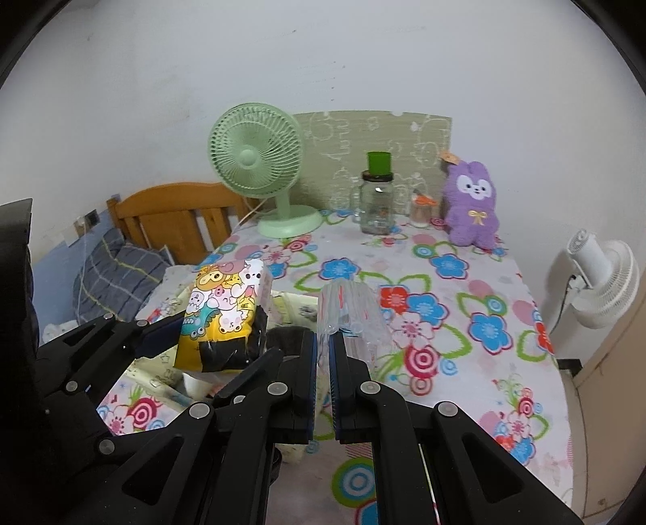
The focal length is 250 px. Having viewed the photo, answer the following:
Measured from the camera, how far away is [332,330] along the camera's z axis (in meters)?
0.143

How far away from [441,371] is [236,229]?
23.60 inches

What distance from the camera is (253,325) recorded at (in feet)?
0.432

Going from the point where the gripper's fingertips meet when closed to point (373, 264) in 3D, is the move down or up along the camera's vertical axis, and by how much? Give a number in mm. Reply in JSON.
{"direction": "up", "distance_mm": 60}

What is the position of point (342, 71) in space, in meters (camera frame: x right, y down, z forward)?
(0.054, -0.512, 0.464)

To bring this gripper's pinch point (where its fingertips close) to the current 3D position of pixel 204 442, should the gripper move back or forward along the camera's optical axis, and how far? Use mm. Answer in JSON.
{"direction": "back", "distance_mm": 74}

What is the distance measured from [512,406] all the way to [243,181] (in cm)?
60.4

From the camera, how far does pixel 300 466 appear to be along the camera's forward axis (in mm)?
201

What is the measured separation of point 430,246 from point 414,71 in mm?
438

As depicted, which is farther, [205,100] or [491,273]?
[205,100]

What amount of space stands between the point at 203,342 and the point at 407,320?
0.981 ft

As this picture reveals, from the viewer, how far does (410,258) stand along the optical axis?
1.565 ft

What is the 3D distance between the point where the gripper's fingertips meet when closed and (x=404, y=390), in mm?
193

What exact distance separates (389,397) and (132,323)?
140 mm

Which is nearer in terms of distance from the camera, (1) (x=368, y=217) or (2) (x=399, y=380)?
(2) (x=399, y=380)

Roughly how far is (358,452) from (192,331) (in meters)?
0.205

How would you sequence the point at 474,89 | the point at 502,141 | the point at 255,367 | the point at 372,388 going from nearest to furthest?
the point at 372,388 < the point at 255,367 < the point at 474,89 < the point at 502,141

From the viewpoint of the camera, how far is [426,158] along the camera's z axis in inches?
21.58

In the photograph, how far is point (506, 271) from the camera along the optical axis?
41.5cm

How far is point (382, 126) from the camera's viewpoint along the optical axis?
0.532 meters

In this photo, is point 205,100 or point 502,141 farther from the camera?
point 205,100

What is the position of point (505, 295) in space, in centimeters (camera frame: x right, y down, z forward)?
(33.6, 3.5, 36.3)

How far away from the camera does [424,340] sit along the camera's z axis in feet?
1.042

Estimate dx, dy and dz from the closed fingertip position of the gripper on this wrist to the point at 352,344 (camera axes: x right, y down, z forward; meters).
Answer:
(0.017, 0.002, 0.007)

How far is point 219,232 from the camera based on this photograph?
0.847m

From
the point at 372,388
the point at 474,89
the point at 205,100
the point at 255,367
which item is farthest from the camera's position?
the point at 205,100

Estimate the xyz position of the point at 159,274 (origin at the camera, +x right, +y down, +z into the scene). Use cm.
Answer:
(-65.0, -0.8, 85.0)
